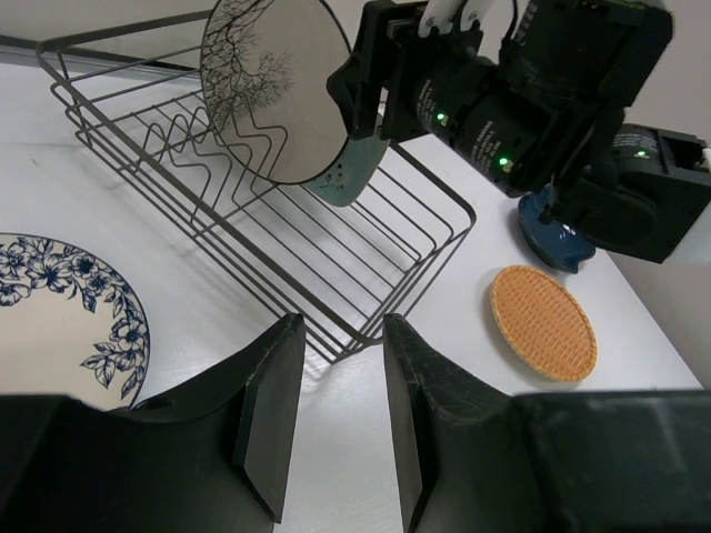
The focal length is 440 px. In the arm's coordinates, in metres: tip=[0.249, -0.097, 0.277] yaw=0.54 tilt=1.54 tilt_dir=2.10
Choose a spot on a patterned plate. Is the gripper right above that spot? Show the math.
Patterned plate: at (74, 338)
Spot straight below the gripper: (219, 481)
Error right in the picture ≈ -0.140 m
Error up in the picture ≈ 0.100 m
Picture right, in the arm's axes = (cos(yaw), sin(yaw)) = (cos(0.54), sin(0.54)) = (0.858, 0.514)
Picture up, in the arm's axes = (-sin(yaw), cos(yaw)) = (-0.514, 0.858)
Move = error right · picture right + error up · picture up = -0.140 · (0.858, 0.514) + 0.100 · (-0.514, 0.858) = (-0.172, 0.014) m
Target = tip + move = (0.249, -0.097) + (-0.172, 0.014) = (0.077, -0.083) m
Distance to move = √((-0.172)² + 0.014²) = 0.173 m
Lined up (within 0.02 m)? 0.173 ≥ 0.02, so no
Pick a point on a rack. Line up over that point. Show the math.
Rack: at (344, 267)
Spot straight below the gripper: (219, 481)
Error right in the picture ≈ 0.103 m
Error up in the picture ≈ 0.247 m
Picture right, in the arm's axes = (cos(yaw), sin(yaw)) = (cos(0.54), sin(0.54)) = (0.858, 0.514)
Picture up, in the arm's axes = (-sin(yaw), cos(yaw)) = (-0.514, 0.858)
Move = error right · picture right + error up · picture up = 0.103 · (0.858, 0.514) + 0.247 · (-0.514, 0.858) = (-0.039, 0.265) m
Target = tip + move = (0.249, -0.097) + (-0.039, 0.265) = (0.210, 0.168) m
Distance to move = √((-0.039)² + 0.265²) = 0.268 m
Already lined up (within 0.02 m)? 0.268 ≥ 0.02, so no
